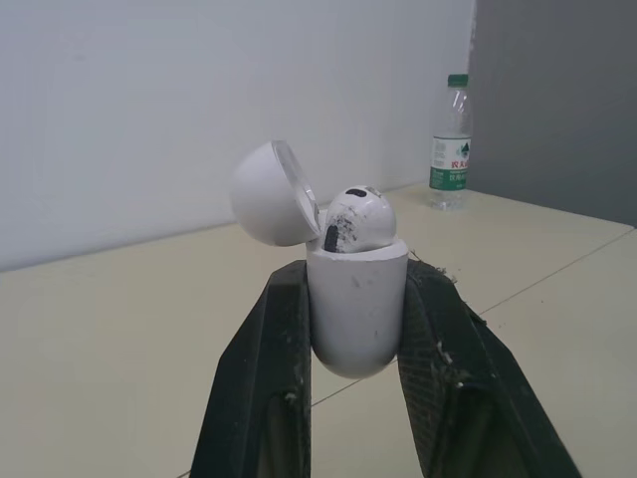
### In the camera's frame, what displacement brings the earbud at pixel (361, 218) to where the lid at pixel (275, 209) is? Give left/right, up/down and forward/back.
0.016 m left; 0.001 m up; 0.003 m back

### Is the earbud narrow enough for the jaws at an opening of 0.029 m?
[1] No
[2] Yes
2

### Is the lid less broad than 0.03 m?
[1] No
[2] Yes
2

